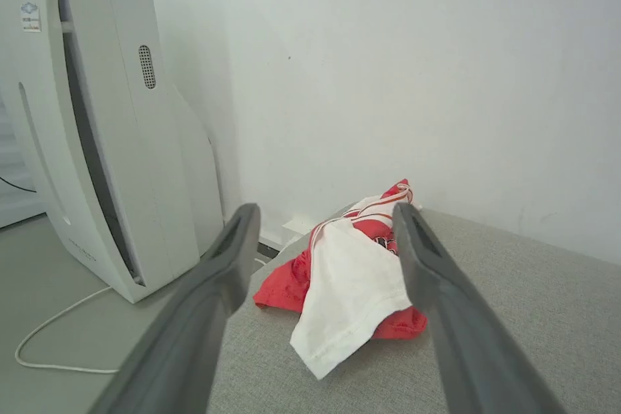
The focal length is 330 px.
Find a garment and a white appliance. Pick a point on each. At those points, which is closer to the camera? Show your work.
Garment: at (338, 284), depth ≈ 28.7 cm
White appliance: at (107, 125), depth ≈ 66.2 cm
Compare the depths: 28.7 < 66.2
Closer: garment
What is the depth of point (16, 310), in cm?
82.7
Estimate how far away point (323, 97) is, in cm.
71.4
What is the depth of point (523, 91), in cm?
50.5
